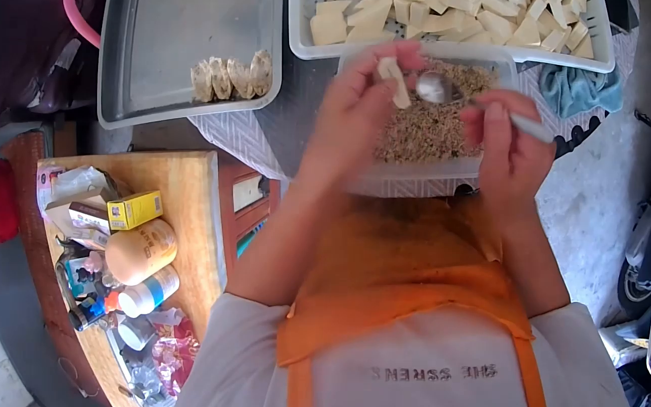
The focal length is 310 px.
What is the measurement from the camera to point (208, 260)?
637mm

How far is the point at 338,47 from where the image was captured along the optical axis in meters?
0.325

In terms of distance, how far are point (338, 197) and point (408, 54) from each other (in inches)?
5.61

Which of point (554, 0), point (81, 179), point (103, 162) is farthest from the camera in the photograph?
point (103, 162)

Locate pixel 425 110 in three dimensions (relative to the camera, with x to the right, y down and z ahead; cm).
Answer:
(12.0, -11.2, 34.7)

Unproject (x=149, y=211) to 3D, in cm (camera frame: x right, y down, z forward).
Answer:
(-36.2, 1.8, 55.9)

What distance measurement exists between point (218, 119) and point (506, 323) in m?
0.426

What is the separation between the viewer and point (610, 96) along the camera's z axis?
0.300 m

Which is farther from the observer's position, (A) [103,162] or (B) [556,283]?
(A) [103,162]

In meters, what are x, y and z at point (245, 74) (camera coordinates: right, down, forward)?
(-0.106, -0.164, 0.365)

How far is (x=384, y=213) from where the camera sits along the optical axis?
419 mm

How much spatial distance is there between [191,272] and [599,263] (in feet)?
5.114

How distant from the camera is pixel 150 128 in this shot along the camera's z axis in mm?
1193

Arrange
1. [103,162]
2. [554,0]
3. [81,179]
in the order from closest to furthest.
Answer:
[554,0] → [81,179] → [103,162]

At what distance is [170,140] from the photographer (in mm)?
1241

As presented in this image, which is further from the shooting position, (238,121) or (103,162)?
(103,162)

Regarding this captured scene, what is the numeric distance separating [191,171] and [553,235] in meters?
1.265

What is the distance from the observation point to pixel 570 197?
94.3cm

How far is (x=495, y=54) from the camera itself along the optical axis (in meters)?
0.290

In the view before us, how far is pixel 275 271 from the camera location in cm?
30.4

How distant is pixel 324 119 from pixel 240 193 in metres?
0.612

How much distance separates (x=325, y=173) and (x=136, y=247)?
0.447m

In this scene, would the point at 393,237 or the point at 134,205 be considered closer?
the point at 393,237
